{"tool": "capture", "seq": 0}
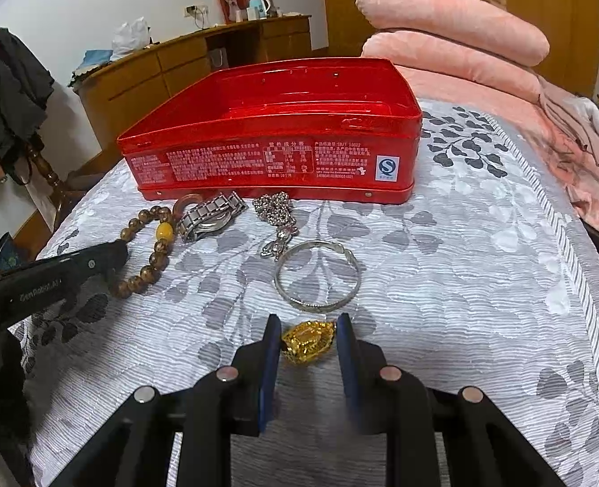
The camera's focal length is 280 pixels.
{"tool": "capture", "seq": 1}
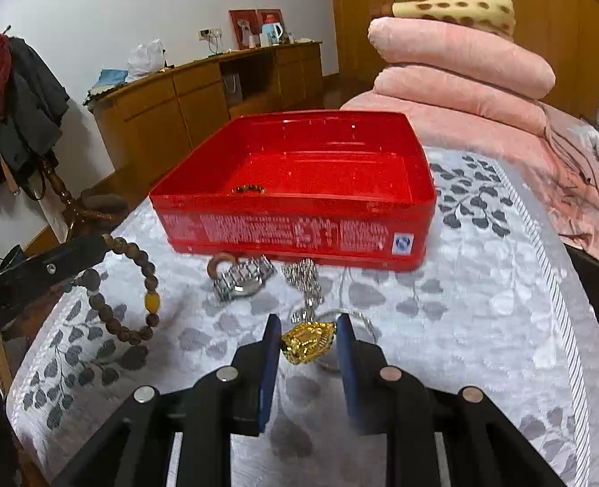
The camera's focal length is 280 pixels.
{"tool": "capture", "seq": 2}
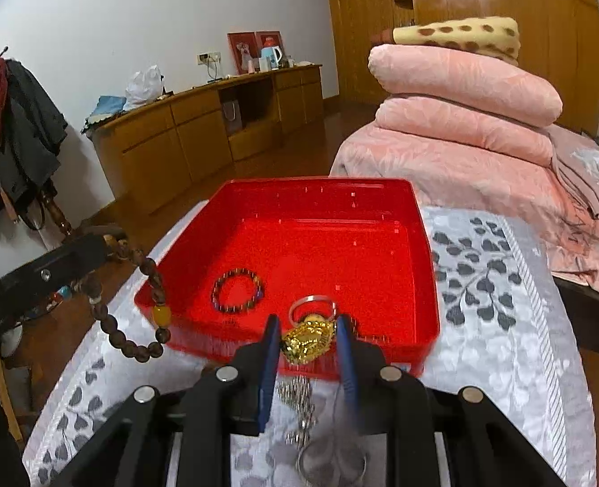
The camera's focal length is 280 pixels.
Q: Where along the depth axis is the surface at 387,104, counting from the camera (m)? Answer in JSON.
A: {"estimate_m": 0.818}
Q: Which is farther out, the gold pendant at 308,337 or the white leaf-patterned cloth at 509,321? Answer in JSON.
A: {"estimate": "white leaf-patterned cloth"}
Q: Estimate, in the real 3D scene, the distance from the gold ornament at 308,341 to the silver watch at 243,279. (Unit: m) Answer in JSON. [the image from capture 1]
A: {"estimate_m": 0.112}
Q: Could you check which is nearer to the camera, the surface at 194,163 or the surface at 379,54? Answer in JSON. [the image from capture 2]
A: {"estimate": "surface at 379,54"}
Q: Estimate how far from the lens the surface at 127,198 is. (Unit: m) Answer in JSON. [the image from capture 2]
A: {"estimate_m": 1.438}
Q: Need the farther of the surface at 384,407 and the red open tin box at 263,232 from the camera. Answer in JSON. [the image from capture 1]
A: {"estimate": "red open tin box at 263,232"}
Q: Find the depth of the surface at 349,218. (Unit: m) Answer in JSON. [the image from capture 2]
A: {"estimate_m": 0.365}
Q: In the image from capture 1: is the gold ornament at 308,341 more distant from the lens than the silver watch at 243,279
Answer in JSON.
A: {"estimate": false}
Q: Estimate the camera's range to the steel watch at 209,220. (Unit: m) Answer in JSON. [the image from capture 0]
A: {"estimate_m": 0.185}
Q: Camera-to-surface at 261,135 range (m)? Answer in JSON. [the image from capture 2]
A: {"estimate_m": 1.958}
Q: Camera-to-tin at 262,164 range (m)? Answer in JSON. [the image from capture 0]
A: {"estimate_m": 0.186}
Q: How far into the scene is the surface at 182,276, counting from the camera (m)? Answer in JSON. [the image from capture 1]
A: {"estimate_m": 0.235}
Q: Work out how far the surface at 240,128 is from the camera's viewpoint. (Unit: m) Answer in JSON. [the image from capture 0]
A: {"estimate_m": 0.166}
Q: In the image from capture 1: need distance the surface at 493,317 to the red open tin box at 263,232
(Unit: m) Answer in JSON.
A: {"estimate_m": 0.193}
